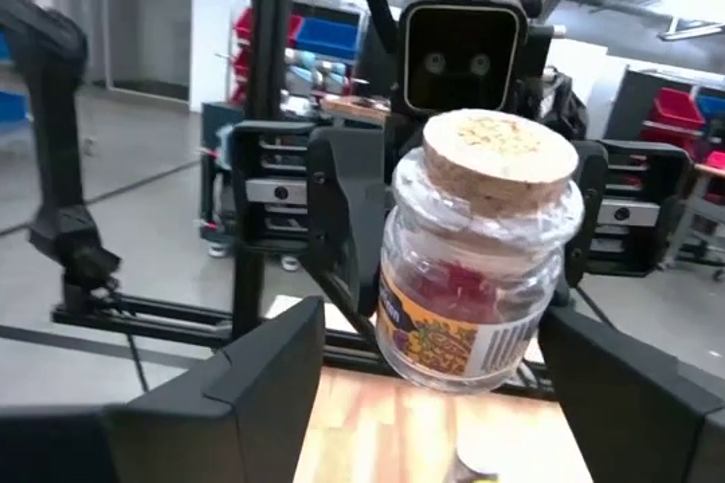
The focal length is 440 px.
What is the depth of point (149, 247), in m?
2.53
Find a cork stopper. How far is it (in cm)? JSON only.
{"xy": [502, 161], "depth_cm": 7.6}
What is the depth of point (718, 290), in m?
3.70
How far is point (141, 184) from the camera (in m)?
3.52
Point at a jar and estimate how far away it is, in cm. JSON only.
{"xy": [475, 239], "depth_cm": 7.7}
